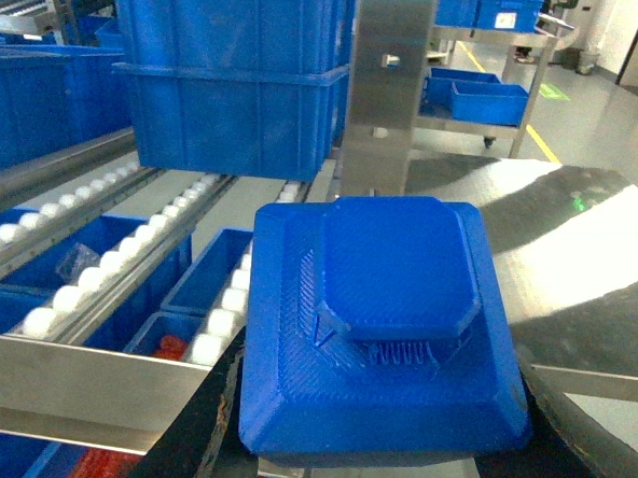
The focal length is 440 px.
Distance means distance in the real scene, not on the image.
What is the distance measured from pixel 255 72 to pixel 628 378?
2.039ft

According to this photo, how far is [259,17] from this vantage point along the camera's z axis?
0.633 metres

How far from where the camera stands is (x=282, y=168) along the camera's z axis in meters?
0.738

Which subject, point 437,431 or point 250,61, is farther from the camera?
point 250,61

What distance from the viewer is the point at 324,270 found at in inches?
2.58

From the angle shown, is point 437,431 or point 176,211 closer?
point 437,431

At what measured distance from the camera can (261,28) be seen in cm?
64.0

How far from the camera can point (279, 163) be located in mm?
733

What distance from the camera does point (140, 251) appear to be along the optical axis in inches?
19.67

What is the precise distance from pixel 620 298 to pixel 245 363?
65.5 cm

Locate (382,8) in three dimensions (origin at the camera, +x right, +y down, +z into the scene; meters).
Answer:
(0.042, -0.154, 0.290)

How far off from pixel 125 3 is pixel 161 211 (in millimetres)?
330

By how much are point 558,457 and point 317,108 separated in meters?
0.667

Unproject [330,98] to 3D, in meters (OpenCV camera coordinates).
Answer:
(0.020, -0.250, 0.773)

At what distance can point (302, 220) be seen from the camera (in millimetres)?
80

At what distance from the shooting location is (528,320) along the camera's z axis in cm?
52.7

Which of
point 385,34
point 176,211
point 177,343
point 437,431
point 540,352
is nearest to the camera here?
point 437,431

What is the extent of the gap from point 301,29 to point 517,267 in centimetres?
46.7

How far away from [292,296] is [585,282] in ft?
2.150

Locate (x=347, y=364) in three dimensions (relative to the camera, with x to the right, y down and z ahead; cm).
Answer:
(0.4, 1.9, 6.6)

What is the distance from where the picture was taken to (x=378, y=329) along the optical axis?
0.061 metres

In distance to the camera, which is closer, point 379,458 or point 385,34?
point 379,458

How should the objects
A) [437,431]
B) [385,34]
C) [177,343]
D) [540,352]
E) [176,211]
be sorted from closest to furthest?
[437,431]
[385,34]
[540,352]
[176,211]
[177,343]
